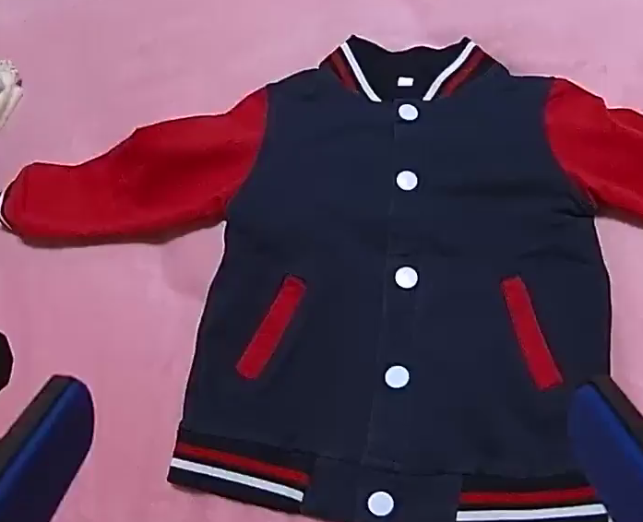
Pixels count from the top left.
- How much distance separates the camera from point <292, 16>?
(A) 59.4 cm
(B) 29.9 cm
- A
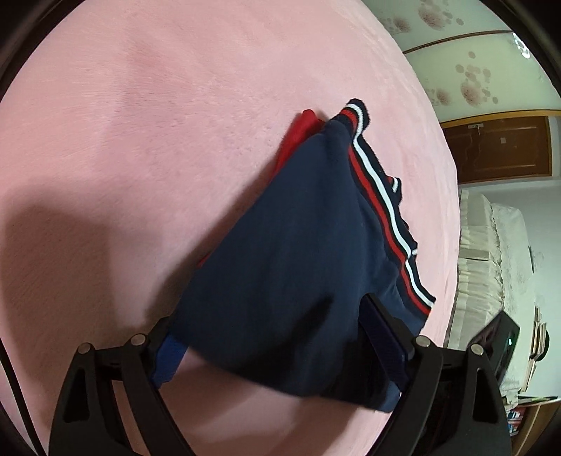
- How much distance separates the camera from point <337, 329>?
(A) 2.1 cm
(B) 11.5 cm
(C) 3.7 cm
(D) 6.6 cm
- B
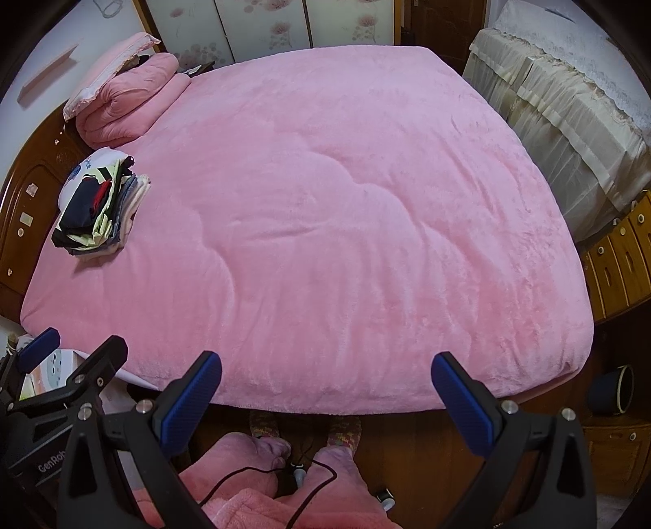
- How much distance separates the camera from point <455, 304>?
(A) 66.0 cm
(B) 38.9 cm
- B
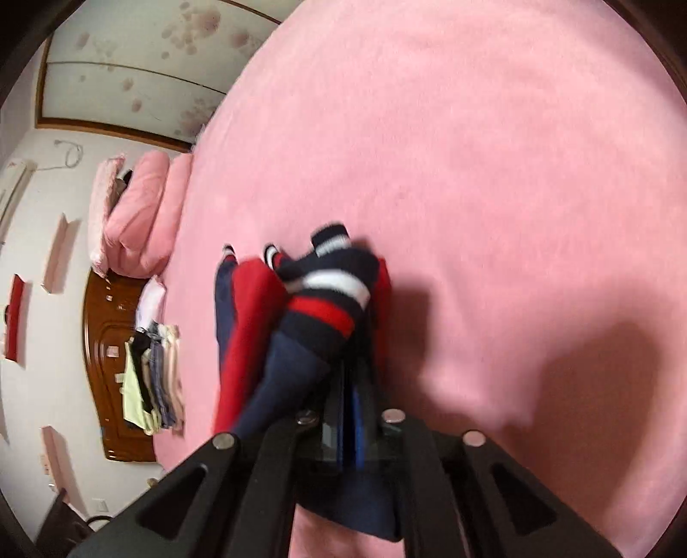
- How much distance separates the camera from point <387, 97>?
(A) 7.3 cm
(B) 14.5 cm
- B
